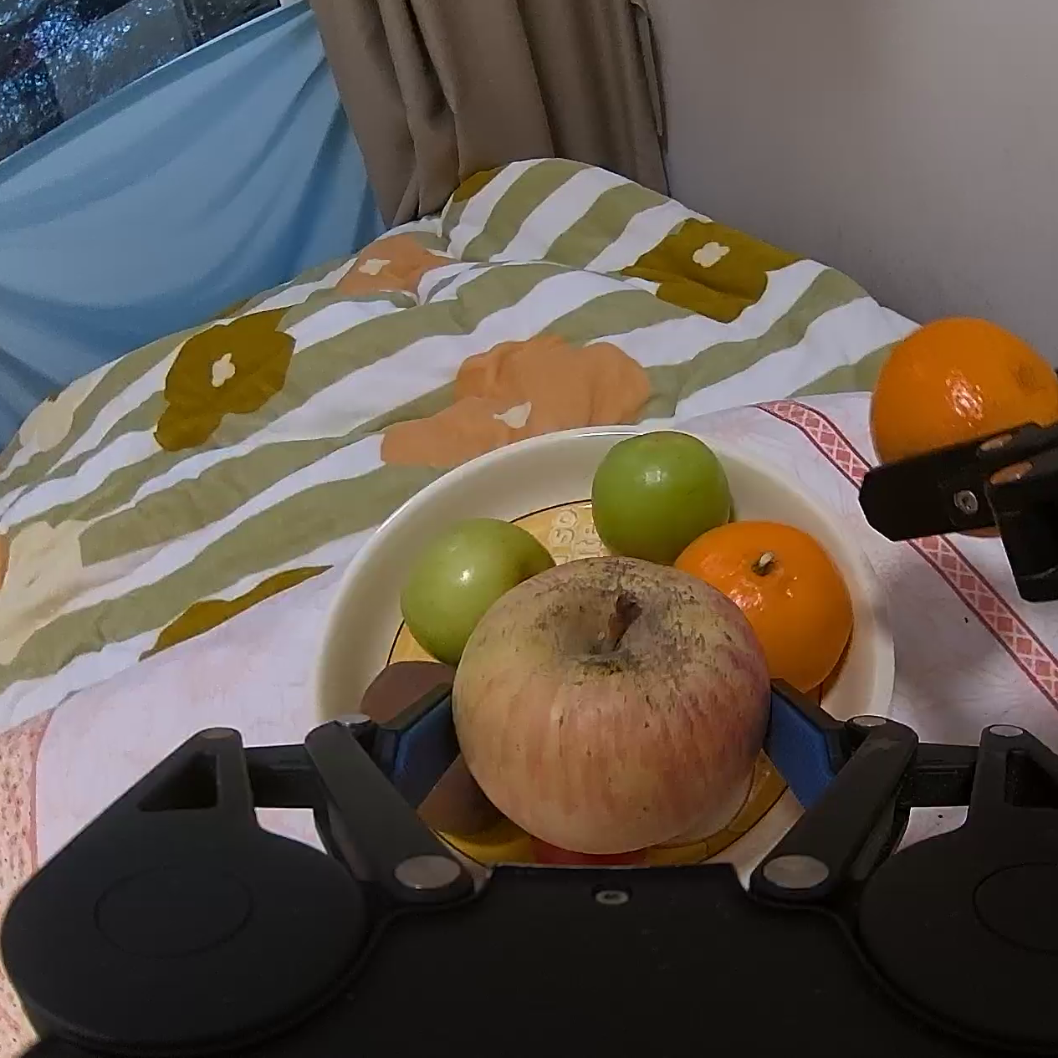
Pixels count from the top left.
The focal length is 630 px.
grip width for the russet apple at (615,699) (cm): 6.5
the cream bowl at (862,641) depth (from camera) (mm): 188
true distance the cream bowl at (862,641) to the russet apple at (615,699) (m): 0.111
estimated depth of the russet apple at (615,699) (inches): 4.4
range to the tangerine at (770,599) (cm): 17.4
